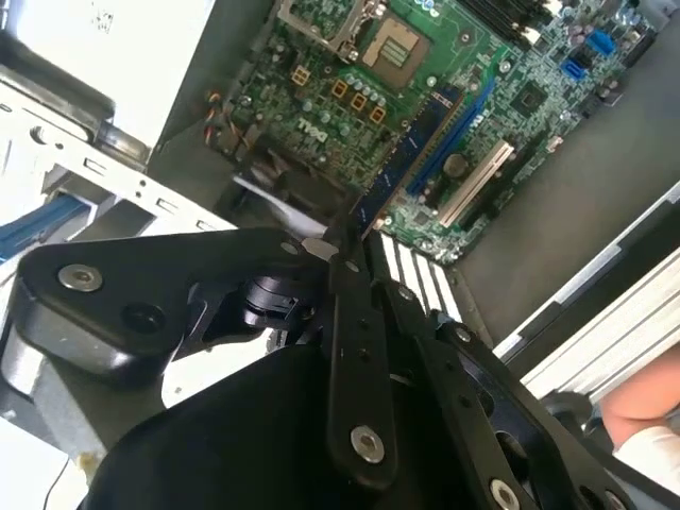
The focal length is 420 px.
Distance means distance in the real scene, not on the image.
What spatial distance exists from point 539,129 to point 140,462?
14.74 inches

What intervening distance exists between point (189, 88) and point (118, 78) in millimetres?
34

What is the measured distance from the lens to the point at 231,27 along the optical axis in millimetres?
233

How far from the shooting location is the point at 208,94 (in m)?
0.268

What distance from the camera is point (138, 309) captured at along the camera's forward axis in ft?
0.235

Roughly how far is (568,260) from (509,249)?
69mm

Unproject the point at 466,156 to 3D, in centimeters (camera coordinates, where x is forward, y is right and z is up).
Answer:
(35.6, 10.9, 8.3)

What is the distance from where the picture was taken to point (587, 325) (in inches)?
9.80

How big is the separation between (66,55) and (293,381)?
202 mm

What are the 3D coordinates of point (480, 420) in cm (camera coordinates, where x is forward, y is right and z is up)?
(7.7, 2.6, -3.1)

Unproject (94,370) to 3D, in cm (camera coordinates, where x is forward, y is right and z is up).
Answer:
(6.7, -3.9, -1.9)

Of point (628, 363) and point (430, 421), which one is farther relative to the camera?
point (628, 363)

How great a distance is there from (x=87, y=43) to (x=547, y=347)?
0.297 m

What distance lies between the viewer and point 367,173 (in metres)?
0.368

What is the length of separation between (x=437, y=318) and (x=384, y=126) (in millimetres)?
259

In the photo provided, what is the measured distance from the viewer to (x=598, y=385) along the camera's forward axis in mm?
520

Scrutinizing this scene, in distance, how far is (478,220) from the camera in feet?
1.269

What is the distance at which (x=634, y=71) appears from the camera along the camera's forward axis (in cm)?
31.6

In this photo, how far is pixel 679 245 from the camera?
221 mm

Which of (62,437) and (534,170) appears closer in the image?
(62,437)

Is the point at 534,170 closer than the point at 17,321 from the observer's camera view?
No

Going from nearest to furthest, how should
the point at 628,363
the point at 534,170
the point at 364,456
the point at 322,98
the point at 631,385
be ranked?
the point at 364,456 → the point at 322,98 → the point at 534,170 → the point at 628,363 → the point at 631,385

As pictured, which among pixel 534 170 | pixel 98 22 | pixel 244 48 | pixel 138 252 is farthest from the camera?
pixel 534 170
